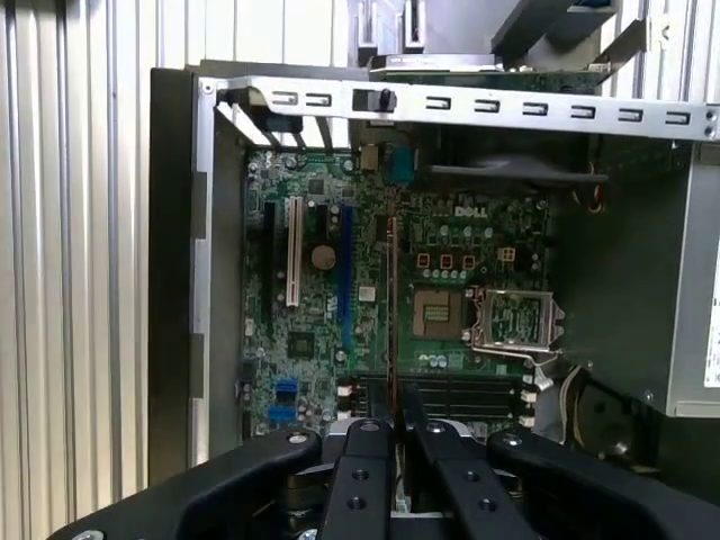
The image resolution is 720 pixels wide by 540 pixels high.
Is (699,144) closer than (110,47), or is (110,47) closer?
(699,144)

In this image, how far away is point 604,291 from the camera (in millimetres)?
290

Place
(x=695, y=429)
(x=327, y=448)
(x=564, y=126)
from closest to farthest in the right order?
(x=327, y=448)
(x=564, y=126)
(x=695, y=429)

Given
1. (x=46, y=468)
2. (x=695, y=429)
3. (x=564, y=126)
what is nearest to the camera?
(x=564, y=126)

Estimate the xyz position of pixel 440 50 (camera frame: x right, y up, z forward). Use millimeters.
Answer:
(64, 181, 354)

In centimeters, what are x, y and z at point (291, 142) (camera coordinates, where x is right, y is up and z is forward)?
(-5.3, 10.3, 34.4)

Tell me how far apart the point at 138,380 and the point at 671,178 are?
0.41m

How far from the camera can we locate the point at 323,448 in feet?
0.37

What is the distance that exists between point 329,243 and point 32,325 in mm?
267

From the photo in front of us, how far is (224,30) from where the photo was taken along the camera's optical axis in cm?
35.8

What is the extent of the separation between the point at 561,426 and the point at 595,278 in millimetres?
156

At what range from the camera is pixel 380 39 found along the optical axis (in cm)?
35.2

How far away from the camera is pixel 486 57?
0.945ft

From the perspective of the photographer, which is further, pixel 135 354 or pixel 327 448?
pixel 135 354

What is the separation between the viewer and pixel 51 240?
0.37 meters

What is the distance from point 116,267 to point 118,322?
0.155ft

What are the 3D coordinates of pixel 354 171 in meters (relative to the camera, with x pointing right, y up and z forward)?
(-0.005, 0.083, 0.357)

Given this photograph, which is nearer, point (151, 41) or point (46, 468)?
point (151, 41)

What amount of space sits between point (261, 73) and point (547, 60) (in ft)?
0.83

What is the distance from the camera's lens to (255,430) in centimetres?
37.2

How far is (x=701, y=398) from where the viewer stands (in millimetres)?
228

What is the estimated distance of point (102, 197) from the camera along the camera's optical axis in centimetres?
36.7

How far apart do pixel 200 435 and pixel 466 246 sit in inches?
9.55
